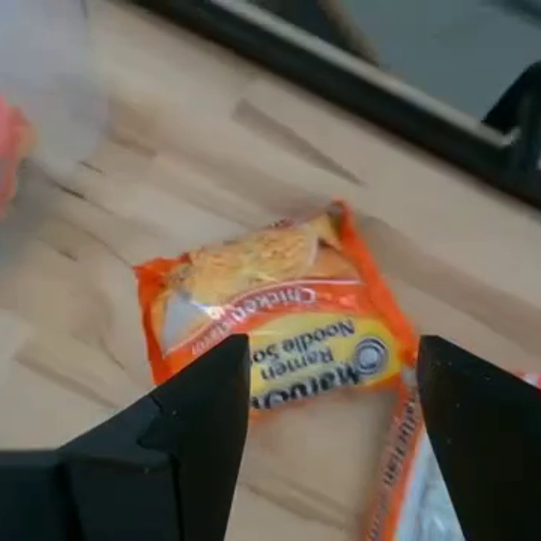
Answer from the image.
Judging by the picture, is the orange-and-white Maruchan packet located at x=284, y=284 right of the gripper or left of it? left
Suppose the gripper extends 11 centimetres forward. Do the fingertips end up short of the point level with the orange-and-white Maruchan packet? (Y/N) Y.
